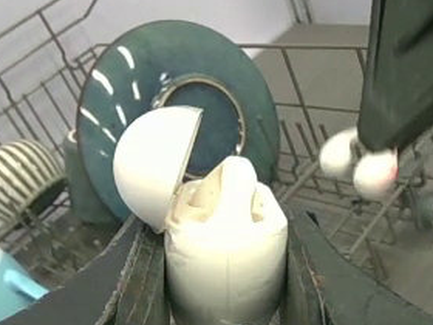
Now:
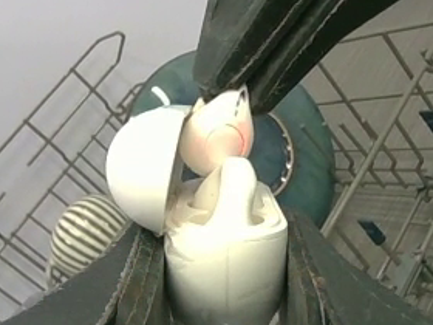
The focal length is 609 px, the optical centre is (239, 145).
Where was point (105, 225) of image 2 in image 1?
[35, 170]
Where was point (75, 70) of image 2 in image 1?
[41, 13]
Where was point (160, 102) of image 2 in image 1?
[126, 65]
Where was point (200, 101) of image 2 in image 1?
moved
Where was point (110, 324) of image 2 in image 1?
on the gripper
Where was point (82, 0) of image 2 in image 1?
out of view
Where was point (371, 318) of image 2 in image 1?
on the gripper
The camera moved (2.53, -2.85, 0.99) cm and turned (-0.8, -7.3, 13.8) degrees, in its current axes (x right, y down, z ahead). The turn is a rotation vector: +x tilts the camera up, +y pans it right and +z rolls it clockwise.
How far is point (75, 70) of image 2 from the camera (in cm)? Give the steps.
In image 1: (41, 13)
Lens distortion: small
With the camera's turn undone = (41, 13) rotated by (0.8, 7.3, -13.8) degrees = (97, 49)
Parallax in x = 97 − 75 = 22 px
Pixels from centre = 97 − 239 = -142 px
Depth = (focal length × move right − pixels from centre × move ahead) ÷ parallax = (609 × 2.53 − (-142) × 0.99) ÷ 22 = (1540.77 − (-140.58)) ÷ 22 = 1681.35 ÷ 22 = 76.4 cm
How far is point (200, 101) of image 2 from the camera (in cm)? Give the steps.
In image 1: it moved, so can't triangulate
Estimated depth ≈ 13.9 cm
